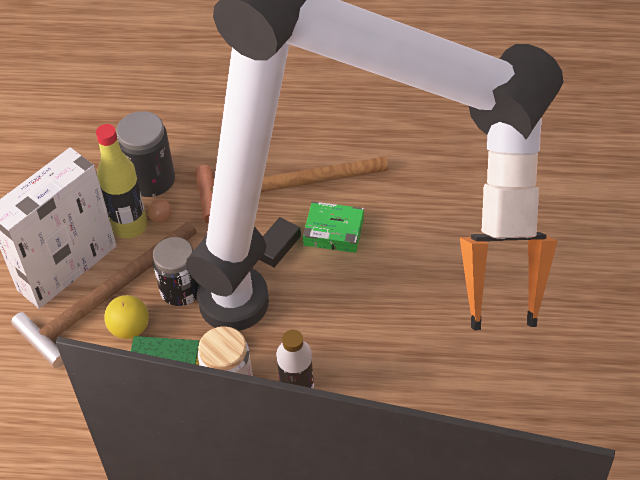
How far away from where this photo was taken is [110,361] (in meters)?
1.30

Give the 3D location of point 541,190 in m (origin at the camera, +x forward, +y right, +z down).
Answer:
(2.054, 0.375, -0.084)

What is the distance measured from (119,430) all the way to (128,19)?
1.14 metres

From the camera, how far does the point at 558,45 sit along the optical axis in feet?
7.43

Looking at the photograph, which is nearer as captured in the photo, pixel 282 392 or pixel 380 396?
pixel 282 392

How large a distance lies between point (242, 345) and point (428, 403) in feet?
0.96

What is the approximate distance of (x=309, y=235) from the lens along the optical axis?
1977 mm

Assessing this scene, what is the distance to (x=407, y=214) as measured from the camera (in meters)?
2.03

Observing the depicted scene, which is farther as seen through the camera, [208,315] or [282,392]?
[208,315]

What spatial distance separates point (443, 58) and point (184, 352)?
0.67m

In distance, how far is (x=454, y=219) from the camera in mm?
2023

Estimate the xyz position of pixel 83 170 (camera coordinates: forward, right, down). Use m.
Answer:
(1.842, -0.359, -0.105)

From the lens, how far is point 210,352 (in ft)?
5.75

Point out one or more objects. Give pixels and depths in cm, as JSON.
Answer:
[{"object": "box", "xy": [333, 227], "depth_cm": 198.6}, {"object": "block", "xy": [279, 241], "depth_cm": 197.5}]

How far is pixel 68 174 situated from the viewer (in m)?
1.84

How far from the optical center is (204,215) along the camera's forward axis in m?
2.02

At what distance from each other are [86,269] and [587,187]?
2.782ft
